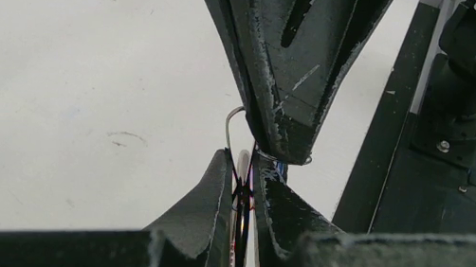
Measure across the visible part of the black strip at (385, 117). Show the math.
Physical size ≈ 3.7 cm
Edges: (375, 113), (404, 124)
Size in pixels = √((404 - 375)² + (124 - 113)²) = 31 px
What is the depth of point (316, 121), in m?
0.13
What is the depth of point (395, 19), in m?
0.67
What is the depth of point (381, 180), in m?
0.45
